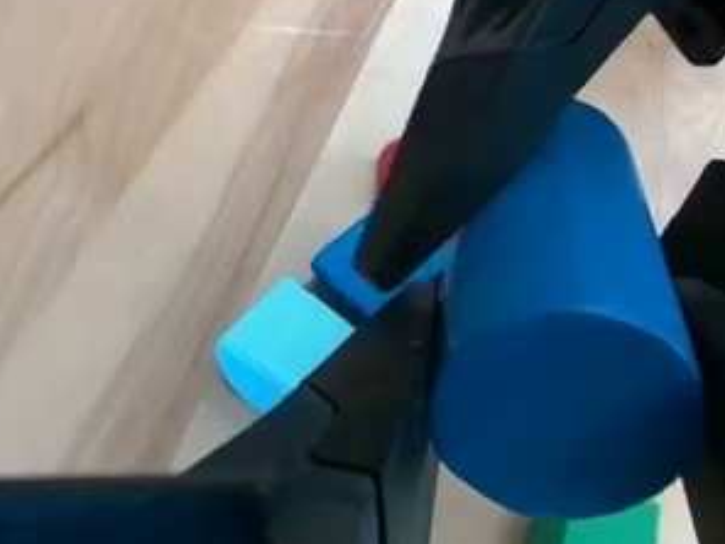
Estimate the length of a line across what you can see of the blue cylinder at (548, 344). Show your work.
Physical size ≈ 4.1 cm
Edges: (500, 193), (602, 513)
Size in the image = √((602 - 500)² + (513 - 193)²) = 336 px
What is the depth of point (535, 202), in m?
0.101
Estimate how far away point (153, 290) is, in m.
0.222
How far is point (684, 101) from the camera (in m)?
0.405
